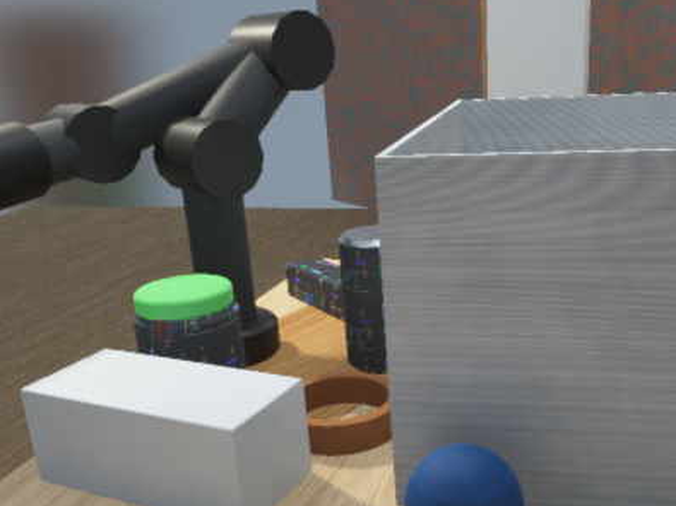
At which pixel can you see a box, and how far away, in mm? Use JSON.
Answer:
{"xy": [171, 435], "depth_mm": 475}

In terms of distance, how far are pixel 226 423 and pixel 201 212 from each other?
0.282 meters

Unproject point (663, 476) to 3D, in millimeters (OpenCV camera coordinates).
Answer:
(189, 130, 430)

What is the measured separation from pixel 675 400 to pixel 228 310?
1.103 ft

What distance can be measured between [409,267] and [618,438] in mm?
157

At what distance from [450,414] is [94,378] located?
0.249 metres

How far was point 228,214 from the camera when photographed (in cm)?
70.4

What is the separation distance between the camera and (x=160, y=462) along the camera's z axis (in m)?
0.487

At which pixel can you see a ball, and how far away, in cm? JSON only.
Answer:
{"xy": [464, 505], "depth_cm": 38.6}

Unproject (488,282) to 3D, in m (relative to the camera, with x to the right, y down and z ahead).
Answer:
(0.084, 0.017, 0.427)

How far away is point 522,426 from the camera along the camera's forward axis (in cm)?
44.4

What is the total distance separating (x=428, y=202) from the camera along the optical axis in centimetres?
42.4

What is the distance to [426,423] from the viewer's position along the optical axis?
46.0cm

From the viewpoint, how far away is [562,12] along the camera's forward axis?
200.3cm

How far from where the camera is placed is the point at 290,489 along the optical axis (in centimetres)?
50.7

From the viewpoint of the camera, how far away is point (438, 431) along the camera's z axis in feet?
1.506
